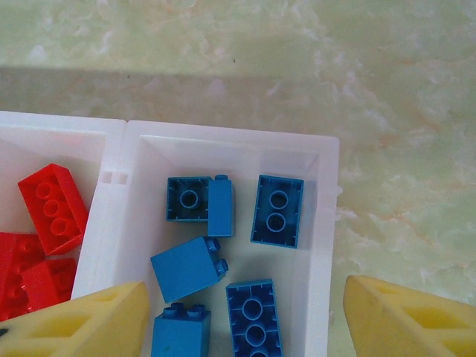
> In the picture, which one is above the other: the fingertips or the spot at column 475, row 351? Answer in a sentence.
The fingertips appear above the spot at column 475, row 351 in the picture.
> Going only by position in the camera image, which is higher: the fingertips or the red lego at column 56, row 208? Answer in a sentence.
The red lego at column 56, row 208 is higher in the camera image.
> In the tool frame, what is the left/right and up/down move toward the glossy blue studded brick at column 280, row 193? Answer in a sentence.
Go 0.026 m right and 0.024 m down.
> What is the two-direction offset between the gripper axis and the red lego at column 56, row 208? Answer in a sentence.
Move the gripper 0.144 m left and 0.042 m down.
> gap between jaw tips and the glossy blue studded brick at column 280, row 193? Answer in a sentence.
It's 0.119 m.
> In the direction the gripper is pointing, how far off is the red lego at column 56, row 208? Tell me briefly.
0.123 m or so.
